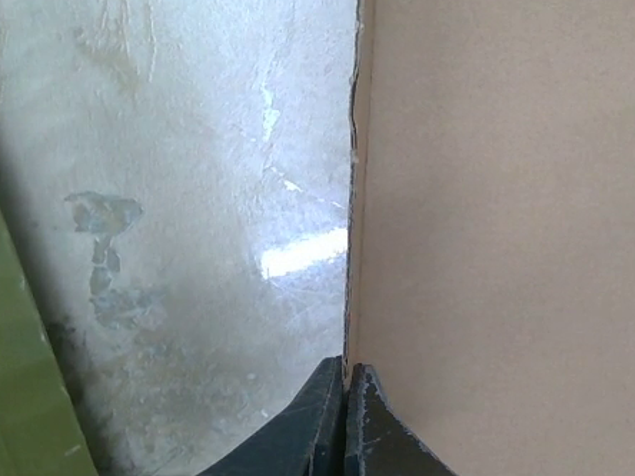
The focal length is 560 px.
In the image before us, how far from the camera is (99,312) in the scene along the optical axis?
243 millimetres

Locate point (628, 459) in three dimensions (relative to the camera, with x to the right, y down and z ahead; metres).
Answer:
(0.111, 0.079, 0.182)

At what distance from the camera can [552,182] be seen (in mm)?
183

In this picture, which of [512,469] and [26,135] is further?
[26,135]

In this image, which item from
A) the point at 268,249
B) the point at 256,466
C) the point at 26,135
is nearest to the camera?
the point at 256,466

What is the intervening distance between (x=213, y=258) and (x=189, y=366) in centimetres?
4.7

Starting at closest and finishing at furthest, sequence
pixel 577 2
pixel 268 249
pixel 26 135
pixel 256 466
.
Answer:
pixel 256 466, pixel 577 2, pixel 268 249, pixel 26 135

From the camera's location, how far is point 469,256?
0.189m

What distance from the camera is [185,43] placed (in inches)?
9.01

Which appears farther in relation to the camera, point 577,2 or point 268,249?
point 268,249

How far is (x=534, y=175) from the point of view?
0.184 m

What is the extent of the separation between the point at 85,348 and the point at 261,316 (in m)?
0.080

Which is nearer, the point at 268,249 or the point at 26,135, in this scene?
the point at 268,249

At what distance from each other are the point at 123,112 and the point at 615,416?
0.724ft

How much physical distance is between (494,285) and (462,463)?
0.066 metres

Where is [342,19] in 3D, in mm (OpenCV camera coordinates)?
(10, -81, 214)

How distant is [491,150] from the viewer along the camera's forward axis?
0.609 ft

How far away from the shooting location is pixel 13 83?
24.7 centimetres

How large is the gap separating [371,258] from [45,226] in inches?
5.62

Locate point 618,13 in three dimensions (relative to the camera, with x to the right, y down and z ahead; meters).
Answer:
(0.098, -0.073, 0.176)

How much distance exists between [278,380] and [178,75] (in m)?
0.127

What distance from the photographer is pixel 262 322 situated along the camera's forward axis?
22.6cm

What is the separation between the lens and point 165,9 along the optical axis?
23.0cm
